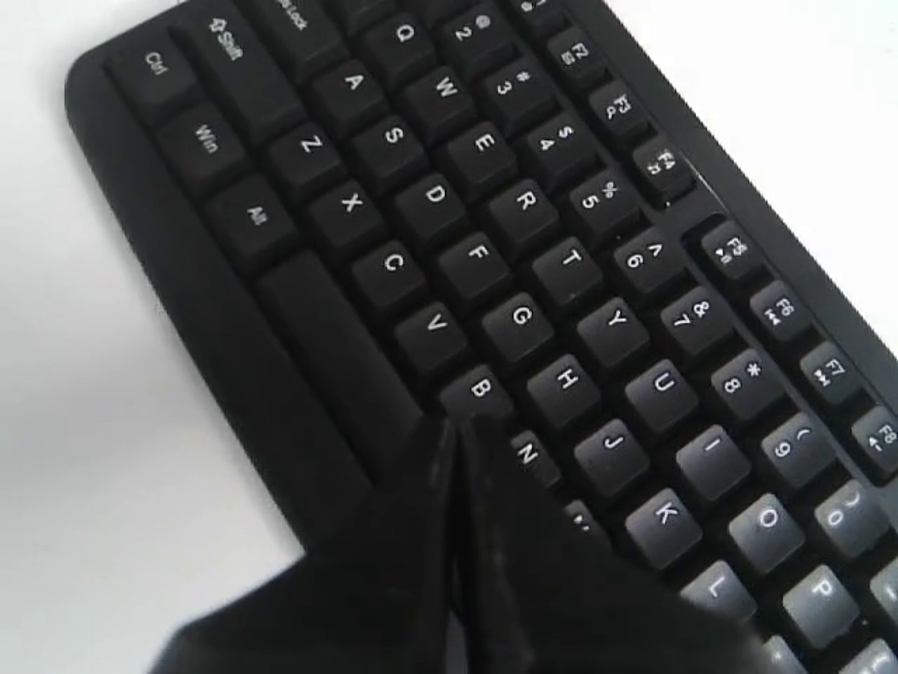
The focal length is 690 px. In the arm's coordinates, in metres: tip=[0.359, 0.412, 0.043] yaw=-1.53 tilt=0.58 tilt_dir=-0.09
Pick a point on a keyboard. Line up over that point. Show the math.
Keyboard: at (400, 211)
Where the gripper would land: (438, 493)
Offset right in the image ≈ -0.010 m
Offset up in the image ≈ 0.067 m
Image right, in the arm's axes = (cos(yaw), sin(yaw)) = (cos(-1.53), sin(-1.53)) = (0.041, -0.999)
Image up, in the arm's axes = (-sin(yaw), cos(yaw)) = (0.999, 0.041)
Move = offset right × image right + offset up × image up = -0.010 × (0.041, -0.999) + 0.067 × (0.999, 0.041) = (0.067, 0.013) m
Target = tip + move = (0.359, 0.412) + (0.067, 0.013) = (0.426, 0.425) m
Distance to move = √(0.067² + 0.013²) = 0.068 m
Lined up before moving (within 0.02 m)? 0.068 ≥ 0.02, so no
